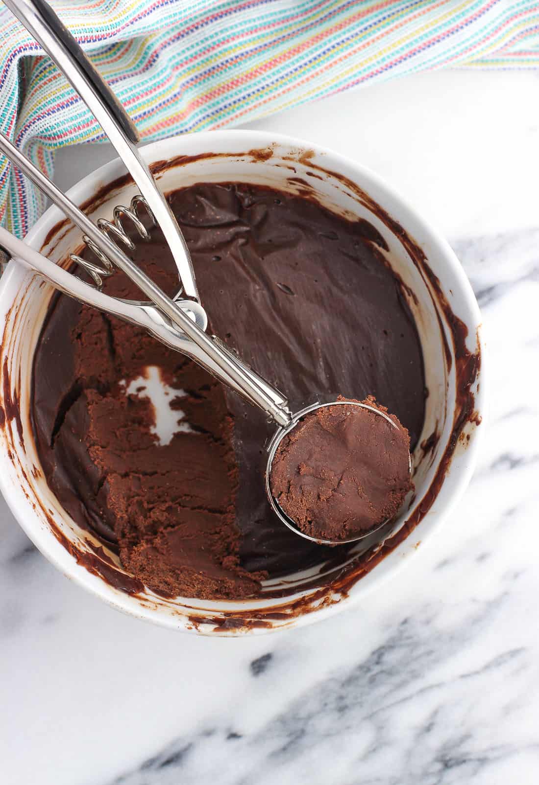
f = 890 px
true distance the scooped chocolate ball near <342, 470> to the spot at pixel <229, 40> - 135 mm
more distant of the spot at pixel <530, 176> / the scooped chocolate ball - The spot at pixel <530, 176>
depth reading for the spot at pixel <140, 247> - 277 mm
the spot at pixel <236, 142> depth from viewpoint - 251 mm
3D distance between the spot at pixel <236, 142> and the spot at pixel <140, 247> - 48 mm
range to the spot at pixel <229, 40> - 270 mm
